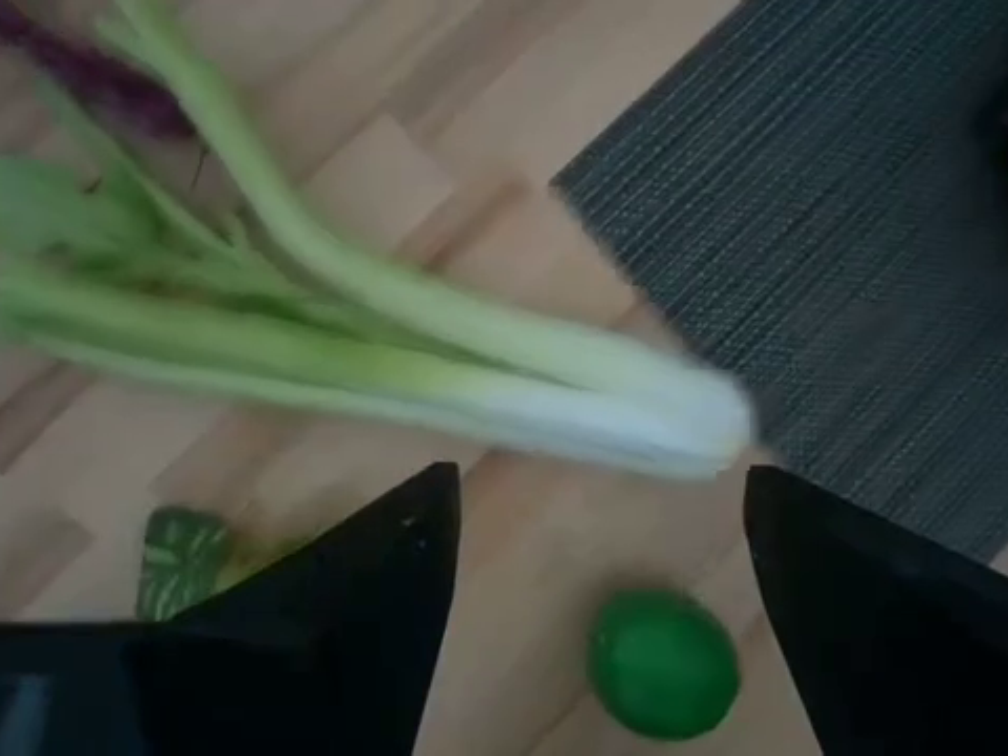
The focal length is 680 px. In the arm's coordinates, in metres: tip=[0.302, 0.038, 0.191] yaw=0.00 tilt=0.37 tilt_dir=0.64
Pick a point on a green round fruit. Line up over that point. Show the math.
Green round fruit: pixel (662, 649)
Spot straight below the gripper: (454, 381)
Error right in the picture ≈ 0.092 m
Error up in the picture ≈ -0.128 m
Picture right, in the arm's axes = (cos(yaw), sin(yaw)) = (cos(0.00), sin(0.00)) = (1.000, 0.000)
Picture up, in the arm's axes = (-sin(yaw), cos(yaw)) = (0.000, 1.000)
Move = error right * picture right + error up * picture up = 0.092 * (1.000, 0.000) + (-0.128) * (0.000, 1.000) = (0.092, -0.128) m
Goal = tip + move = (0.302, 0.038) + (0.092, -0.128) = (0.394, -0.090) m
Length of the move = sqrt(0.092^2 + (-0.128)^2) = 0.158 m
Already lined up (within 0.02 m)? 0.158 >= 0.02, so no
